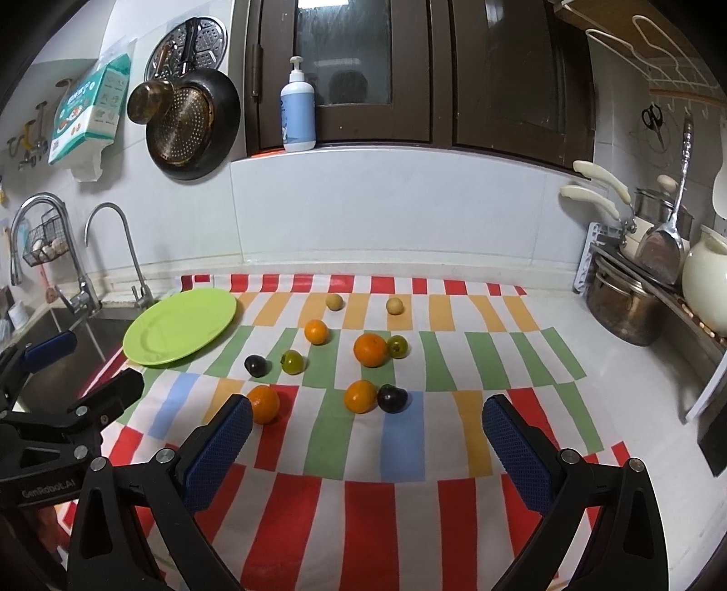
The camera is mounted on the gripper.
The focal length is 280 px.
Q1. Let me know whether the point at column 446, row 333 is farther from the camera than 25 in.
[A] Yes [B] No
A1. [B]

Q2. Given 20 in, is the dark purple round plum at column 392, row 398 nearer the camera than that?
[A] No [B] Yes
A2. [B]

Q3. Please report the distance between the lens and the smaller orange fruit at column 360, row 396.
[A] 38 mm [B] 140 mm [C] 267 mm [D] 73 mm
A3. [C]

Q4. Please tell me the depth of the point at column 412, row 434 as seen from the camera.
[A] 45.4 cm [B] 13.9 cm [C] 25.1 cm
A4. [C]

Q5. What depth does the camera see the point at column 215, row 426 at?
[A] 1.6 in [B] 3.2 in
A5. [B]

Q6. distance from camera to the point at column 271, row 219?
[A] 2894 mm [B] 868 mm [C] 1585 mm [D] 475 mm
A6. [D]

